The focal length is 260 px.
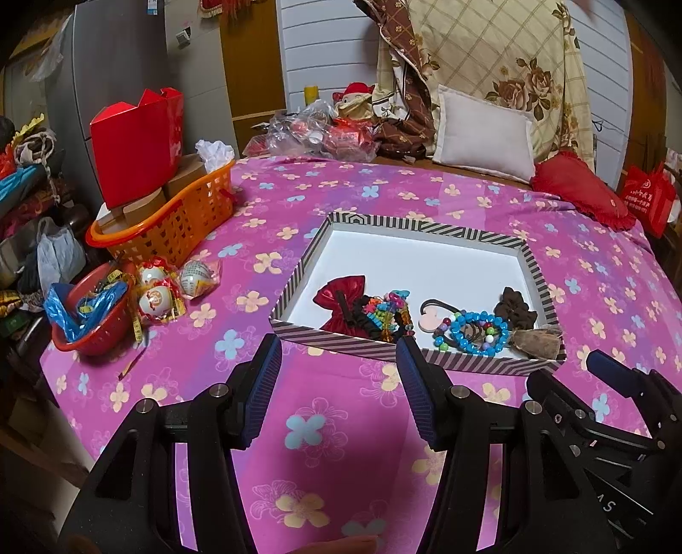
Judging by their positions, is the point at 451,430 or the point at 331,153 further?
the point at 331,153

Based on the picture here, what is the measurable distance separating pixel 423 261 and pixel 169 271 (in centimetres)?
38.4

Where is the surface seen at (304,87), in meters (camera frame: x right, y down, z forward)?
(-0.152, -0.887, 0.978)

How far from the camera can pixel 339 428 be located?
211 mm

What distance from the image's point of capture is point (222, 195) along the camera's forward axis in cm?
46.9

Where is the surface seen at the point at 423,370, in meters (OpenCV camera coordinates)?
(0.032, 0.035, 0.091)

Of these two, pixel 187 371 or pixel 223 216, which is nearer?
pixel 187 371

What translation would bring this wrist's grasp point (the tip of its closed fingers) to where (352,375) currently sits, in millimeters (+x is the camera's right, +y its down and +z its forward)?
(16, 62, 121)

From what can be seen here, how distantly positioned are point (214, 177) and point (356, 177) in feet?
1.17

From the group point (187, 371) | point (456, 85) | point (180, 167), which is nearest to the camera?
point (187, 371)

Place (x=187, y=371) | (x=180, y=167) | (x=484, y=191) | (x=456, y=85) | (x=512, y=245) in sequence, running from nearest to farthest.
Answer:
(x=187, y=371) → (x=512, y=245) → (x=180, y=167) → (x=484, y=191) → (x=456, y=85)

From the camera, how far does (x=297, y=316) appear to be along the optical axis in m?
0.31

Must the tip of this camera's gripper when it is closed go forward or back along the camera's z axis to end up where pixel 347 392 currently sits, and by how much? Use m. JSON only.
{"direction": "forward", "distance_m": 0.107}

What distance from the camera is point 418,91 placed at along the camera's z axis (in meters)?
0.76

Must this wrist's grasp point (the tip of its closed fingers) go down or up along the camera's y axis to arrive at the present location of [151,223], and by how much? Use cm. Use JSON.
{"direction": "up", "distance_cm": 11.5}

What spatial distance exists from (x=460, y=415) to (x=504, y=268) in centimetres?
36.2

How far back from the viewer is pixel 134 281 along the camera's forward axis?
28.6 cm

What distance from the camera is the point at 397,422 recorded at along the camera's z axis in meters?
0.21

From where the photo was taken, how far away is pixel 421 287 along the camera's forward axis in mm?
332

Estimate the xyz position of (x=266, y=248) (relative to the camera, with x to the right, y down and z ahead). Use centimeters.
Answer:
(-11.8, -5.0, 42.3)

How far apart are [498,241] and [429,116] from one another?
0.73m

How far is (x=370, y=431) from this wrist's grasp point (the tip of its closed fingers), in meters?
0.13

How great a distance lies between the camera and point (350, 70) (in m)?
0.88

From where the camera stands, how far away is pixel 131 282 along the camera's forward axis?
28.0 cm

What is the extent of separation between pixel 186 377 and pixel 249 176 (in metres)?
0.55

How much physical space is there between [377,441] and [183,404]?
18.4cm

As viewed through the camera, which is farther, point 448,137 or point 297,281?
point 448,137
